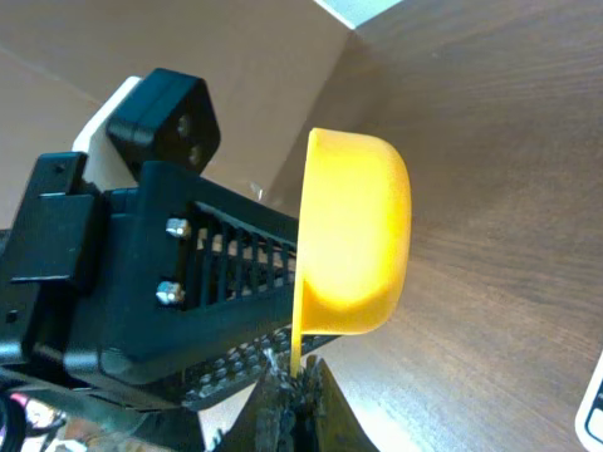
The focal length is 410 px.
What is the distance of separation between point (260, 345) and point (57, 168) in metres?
0.092

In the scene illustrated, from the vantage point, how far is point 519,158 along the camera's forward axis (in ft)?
1.125

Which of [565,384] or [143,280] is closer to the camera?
[143,280]

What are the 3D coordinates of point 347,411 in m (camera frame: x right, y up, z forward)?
(0.008, -0.030, 0.067)

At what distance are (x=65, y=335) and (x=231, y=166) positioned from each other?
765 millimetres

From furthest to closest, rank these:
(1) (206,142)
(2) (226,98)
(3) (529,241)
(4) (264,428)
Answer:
(2) (226,98)
(3) (529,241)
(1) (206,142)
(4) (264,428)

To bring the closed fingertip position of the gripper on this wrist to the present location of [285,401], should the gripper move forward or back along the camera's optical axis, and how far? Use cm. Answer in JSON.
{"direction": "back", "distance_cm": 2.3}

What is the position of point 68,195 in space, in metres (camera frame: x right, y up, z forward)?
(-0.067, 0.009, 0.117)

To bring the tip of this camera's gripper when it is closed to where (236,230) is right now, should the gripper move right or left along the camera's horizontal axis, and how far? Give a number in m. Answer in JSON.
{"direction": "left", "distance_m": 0.021}

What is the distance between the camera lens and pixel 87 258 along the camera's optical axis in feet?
0.364

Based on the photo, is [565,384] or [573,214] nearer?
[565,384]

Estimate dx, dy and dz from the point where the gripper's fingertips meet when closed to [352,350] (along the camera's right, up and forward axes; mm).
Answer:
(52, -93, 321)

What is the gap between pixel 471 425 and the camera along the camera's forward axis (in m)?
0.276

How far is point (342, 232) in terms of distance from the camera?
97mm

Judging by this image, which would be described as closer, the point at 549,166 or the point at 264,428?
the point at 264,428

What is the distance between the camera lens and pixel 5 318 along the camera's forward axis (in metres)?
0.098

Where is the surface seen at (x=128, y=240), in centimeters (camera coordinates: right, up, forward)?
(-4.9, -0.4, 11.5)

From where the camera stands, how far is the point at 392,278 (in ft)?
0.327

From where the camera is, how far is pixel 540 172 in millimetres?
320

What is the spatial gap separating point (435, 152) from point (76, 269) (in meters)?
0.410

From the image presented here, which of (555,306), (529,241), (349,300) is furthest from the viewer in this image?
(529,241)

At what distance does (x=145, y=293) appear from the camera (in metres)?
0.109

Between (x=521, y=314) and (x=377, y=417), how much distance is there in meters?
0.151

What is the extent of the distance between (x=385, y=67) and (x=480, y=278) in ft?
1.481

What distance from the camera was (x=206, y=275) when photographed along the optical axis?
12.7 cm

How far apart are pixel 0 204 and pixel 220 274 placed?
80.0cm

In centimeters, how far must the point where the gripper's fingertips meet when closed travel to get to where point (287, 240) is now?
4.6
